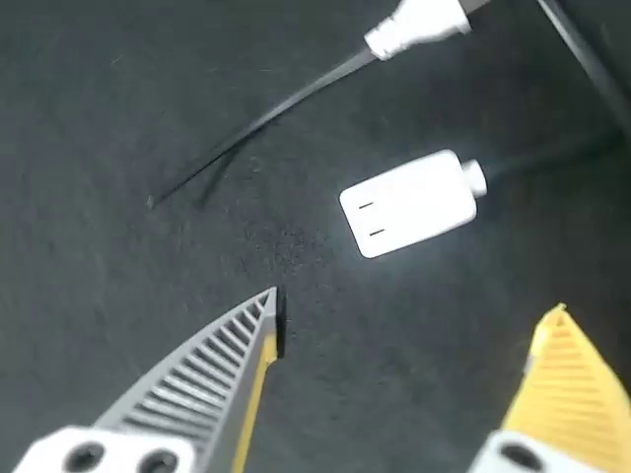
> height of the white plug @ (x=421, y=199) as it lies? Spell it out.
two centimetres
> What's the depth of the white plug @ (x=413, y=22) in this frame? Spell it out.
nineteen centimetres
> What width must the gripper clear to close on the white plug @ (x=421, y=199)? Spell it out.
three centimetres
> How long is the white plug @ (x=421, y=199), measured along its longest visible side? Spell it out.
six centimetres
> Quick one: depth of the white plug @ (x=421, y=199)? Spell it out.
eighteen centimetres
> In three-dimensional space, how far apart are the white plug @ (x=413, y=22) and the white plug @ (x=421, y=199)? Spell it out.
eight centimetres
